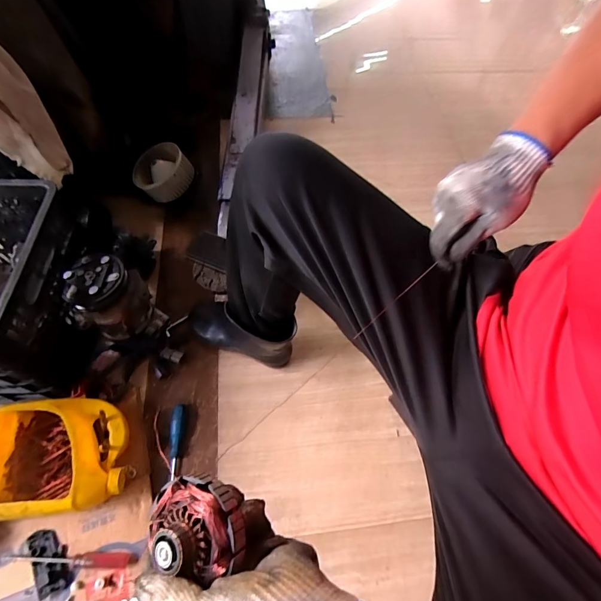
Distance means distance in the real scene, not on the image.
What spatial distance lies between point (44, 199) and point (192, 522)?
0.665m

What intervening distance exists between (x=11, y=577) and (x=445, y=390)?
29.57 inches

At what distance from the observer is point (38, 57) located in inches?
23.89

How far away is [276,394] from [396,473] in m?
0.280

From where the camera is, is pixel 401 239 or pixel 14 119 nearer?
pixel 401 239

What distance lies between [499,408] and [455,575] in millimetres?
154

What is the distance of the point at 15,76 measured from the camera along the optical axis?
571mm

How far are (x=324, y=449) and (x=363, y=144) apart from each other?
1.000 metres

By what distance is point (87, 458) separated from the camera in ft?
1.967

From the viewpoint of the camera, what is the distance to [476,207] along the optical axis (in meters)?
0.346

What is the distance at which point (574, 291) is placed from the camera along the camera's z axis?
262mm

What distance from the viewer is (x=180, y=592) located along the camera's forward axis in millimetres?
220

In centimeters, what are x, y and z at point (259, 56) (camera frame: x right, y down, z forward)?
(-14.1, -83.8, 116.1)

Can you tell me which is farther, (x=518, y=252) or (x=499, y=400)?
(x=518, y=252)

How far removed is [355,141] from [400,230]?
0.910 metres

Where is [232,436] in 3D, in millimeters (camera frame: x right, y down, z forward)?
(-137, 271, 711)

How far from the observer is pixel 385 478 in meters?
0.690

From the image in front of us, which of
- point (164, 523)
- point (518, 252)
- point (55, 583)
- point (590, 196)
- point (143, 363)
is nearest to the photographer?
point (164, 523)

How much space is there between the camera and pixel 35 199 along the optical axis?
0.649m

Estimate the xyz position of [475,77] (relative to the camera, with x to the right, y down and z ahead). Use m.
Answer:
(0.817, -1.043, 1.587)

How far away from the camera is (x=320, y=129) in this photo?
48.35 inches

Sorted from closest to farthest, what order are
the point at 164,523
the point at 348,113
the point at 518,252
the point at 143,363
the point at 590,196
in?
the point at 164,523
the point at 518,252
the point at 143,363
the point at 590,196
the point at 348,113

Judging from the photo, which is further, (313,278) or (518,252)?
(518,252)
